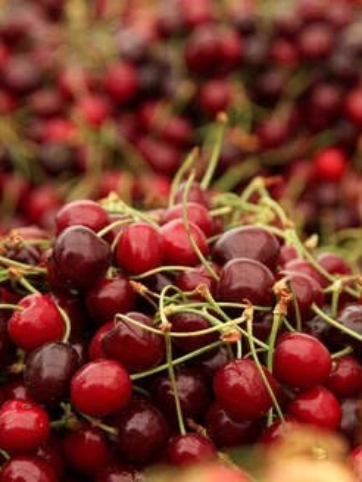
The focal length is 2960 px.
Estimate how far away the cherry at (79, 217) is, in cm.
123.0
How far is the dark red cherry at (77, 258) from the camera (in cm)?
119.8
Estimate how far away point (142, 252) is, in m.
1.212
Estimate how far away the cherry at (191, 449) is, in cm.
117.9
